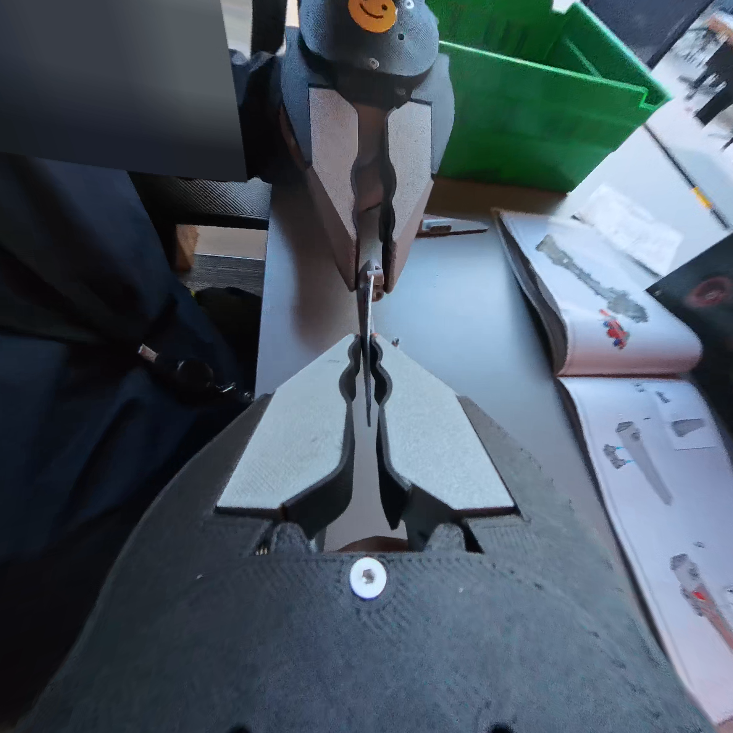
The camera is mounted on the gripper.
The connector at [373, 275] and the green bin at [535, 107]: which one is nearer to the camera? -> connector
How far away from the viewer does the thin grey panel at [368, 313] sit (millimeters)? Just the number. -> 143
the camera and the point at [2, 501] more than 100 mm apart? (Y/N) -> Y
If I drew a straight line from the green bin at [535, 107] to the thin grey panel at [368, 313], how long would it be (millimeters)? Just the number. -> 277
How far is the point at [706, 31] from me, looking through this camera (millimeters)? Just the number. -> 3643
